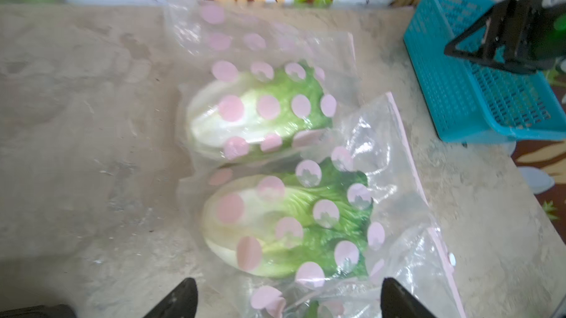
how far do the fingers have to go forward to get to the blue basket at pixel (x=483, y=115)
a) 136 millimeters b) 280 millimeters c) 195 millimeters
b) 280 millimeters
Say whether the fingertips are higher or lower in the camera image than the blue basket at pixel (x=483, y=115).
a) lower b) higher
a) lower
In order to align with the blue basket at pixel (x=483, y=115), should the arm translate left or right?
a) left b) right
b) right
